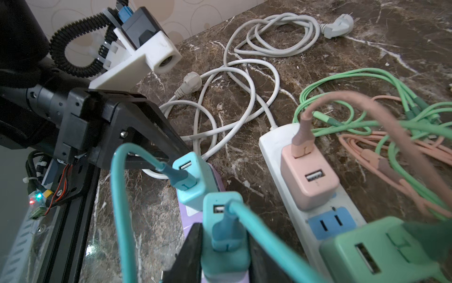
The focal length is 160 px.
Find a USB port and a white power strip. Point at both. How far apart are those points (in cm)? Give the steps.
USB port: at (313, 176), depth ≈ 11.1 cm
White power strip: at (276, 139), depth ≈ 18.4 cm
Offset in the image plane ≈ 2.5 cm
Depth offset = 18.4 - 11.1 = 7.3 cm
Total distance = sqrt(offset in the image plane^2 + depth offset^2) = sqrt(2.5^2 + 7.3^2) = 7.7 cm
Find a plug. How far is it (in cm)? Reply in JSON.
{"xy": [339, 28], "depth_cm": 27.1}
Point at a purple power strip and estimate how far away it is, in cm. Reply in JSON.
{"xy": [190, 215], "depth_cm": 15.3}
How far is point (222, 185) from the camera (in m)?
0.197
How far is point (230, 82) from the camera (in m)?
0.306
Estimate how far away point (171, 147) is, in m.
0.167
